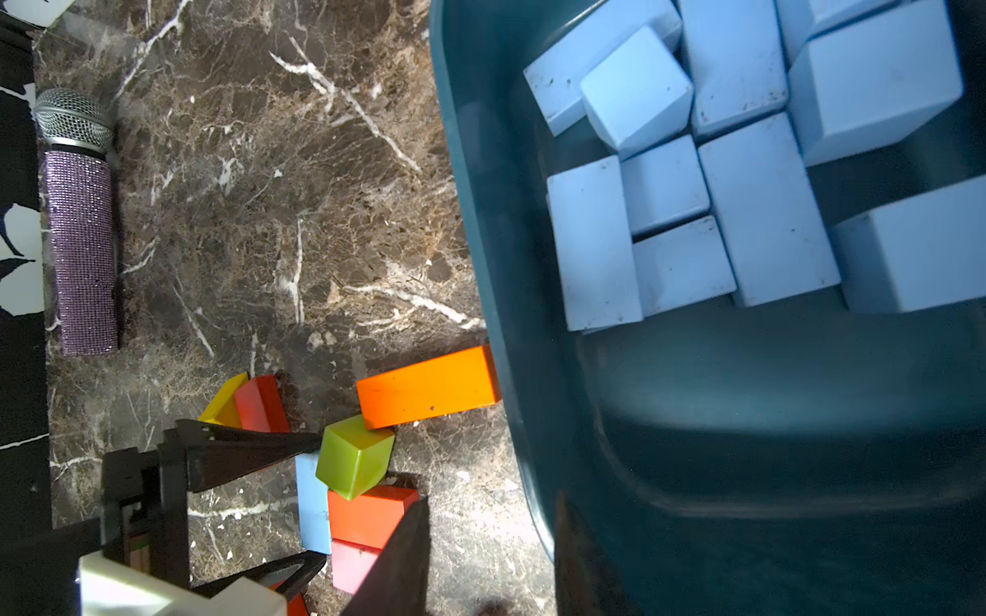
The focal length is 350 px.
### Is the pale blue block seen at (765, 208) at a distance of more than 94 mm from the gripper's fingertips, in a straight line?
Yes

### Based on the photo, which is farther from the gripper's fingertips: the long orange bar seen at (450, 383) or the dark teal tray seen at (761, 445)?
dark teal tray

